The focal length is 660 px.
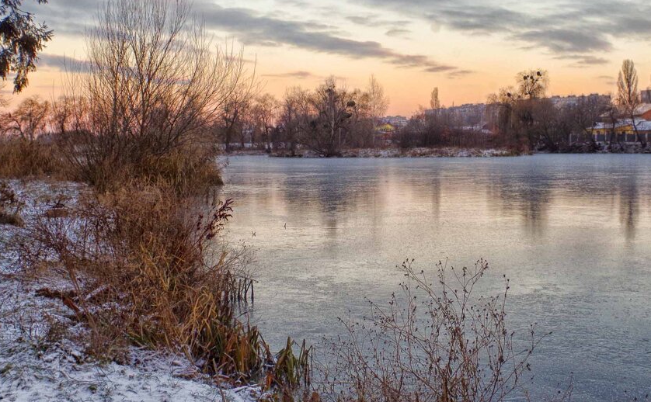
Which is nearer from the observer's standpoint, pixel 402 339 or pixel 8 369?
pixel 8 369

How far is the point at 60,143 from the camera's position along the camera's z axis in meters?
15.5

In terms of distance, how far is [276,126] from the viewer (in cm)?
7101

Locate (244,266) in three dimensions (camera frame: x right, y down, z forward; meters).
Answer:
(-1.09, 0.88, 9.07)

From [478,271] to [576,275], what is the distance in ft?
4.03

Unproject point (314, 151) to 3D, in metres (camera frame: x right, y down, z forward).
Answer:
(-0.98, -4.39, 58.84)

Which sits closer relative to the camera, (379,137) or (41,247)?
(41,247)

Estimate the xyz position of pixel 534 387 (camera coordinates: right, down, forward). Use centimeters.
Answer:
(150, 134, 480)

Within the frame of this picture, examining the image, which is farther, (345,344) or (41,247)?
(41,247)

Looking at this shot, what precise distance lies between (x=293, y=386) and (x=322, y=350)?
81cm

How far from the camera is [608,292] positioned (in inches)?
294

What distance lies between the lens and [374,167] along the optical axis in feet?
125

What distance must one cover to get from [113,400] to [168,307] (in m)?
1.41

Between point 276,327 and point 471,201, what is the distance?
11990 mm

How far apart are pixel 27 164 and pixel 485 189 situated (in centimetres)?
1344

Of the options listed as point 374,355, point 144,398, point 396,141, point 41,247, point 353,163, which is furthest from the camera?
point 396,141

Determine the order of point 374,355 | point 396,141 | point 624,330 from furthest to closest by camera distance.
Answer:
1. point 396,141
2. point 624,330
3. point 374,355

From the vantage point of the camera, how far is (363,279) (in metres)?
8.29

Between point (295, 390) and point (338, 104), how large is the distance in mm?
59806

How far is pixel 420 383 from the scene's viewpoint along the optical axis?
466cm

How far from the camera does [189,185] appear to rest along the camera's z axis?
16.3 metres

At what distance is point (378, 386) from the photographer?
4.20 meters

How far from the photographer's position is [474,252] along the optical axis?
9951mm
